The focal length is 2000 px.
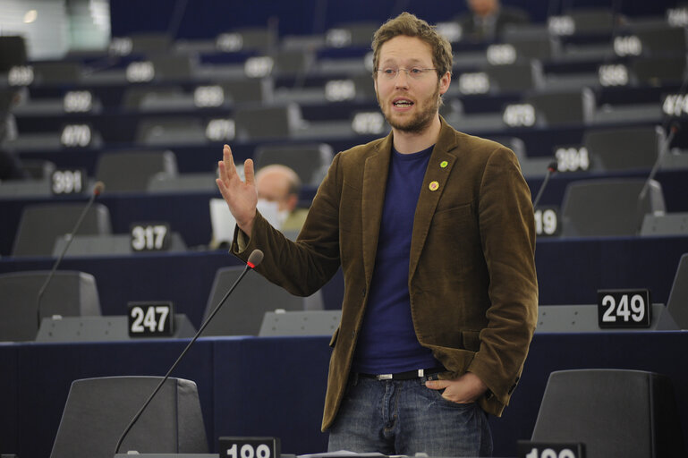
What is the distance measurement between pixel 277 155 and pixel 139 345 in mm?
5941

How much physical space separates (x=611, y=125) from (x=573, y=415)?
8298 mm

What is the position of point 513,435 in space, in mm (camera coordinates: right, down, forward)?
(515, 624, 6067)

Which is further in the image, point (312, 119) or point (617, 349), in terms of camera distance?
point (312, 119)

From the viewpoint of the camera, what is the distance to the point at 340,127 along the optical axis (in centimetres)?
1488

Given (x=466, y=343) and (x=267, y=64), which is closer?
(x=466, y=343)

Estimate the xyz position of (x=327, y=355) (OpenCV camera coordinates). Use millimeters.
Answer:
(-54, 400, 6325)

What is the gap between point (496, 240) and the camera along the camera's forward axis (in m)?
3.86

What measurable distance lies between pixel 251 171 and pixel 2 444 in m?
2.70

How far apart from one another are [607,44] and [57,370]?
526 inches

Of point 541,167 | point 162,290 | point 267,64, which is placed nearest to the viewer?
point 162,290

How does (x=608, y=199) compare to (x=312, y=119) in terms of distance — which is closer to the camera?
(x=608, y=199)

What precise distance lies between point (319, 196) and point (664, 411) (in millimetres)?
1296

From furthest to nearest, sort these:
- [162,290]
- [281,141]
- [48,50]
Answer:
[48,50], [281,141], [162,290]

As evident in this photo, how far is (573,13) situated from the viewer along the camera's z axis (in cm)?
2182

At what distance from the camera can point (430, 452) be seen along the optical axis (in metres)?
3.82

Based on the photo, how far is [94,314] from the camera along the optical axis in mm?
8238

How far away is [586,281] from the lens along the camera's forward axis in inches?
323

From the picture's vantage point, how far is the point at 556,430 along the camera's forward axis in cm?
526

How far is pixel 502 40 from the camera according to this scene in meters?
19.5

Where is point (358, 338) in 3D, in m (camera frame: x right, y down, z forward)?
(0.03, 0.22, 4.00)

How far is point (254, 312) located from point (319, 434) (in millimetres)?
1680

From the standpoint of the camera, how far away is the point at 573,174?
34.7ft
